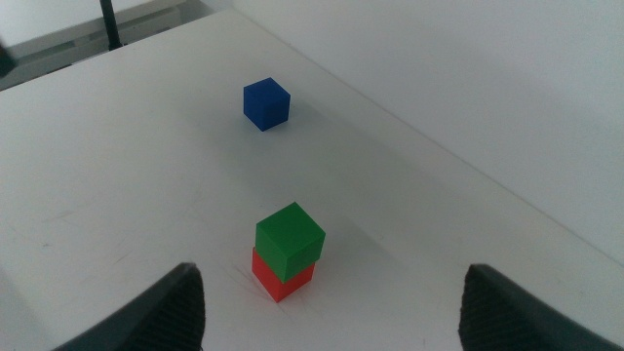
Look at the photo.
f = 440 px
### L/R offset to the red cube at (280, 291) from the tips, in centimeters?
3.9 centimeters left

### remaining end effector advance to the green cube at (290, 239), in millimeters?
276 millimeters

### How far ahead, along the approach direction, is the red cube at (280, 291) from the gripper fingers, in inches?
11.6 inches

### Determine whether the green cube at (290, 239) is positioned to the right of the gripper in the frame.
No

